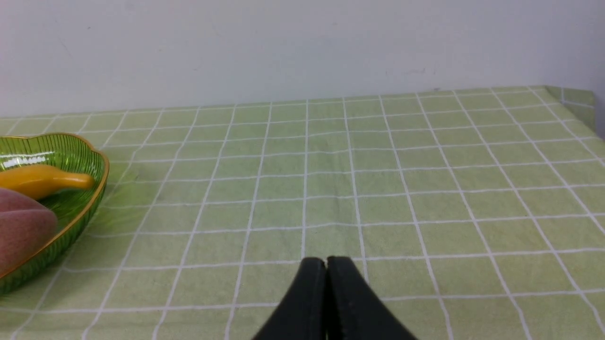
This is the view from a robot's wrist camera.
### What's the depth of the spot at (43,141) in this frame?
The depth is 18.2 inches.

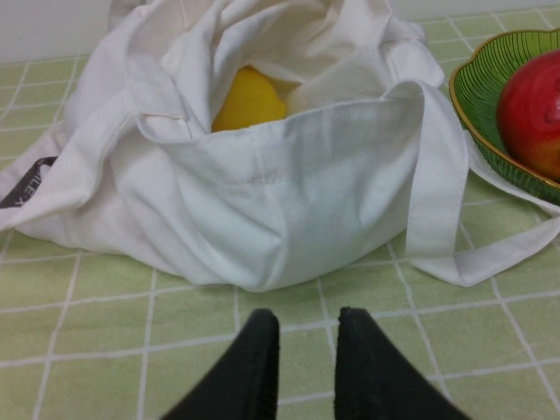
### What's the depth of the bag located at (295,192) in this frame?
The depth is 10.6 inches.

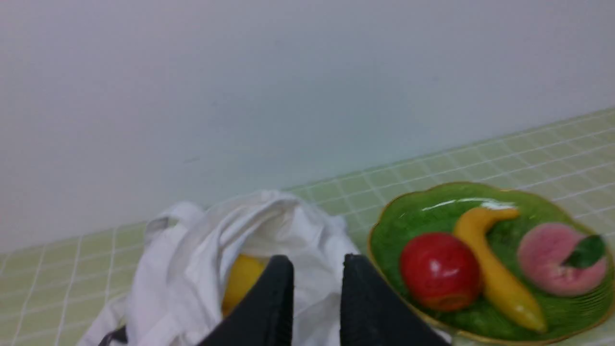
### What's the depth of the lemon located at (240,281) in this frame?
The depth is 17.4 inches.

